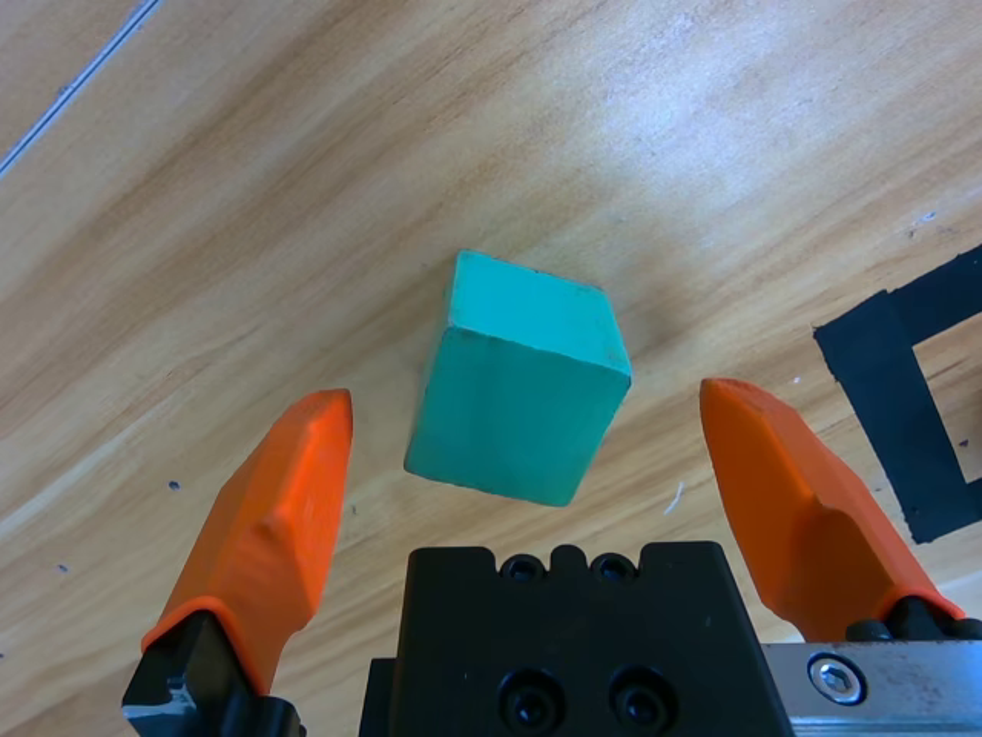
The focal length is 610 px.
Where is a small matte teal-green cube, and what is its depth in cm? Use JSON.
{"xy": [527, 387], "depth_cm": 12.4}
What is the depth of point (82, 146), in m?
0.138
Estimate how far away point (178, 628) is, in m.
0.077
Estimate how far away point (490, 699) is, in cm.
6.2
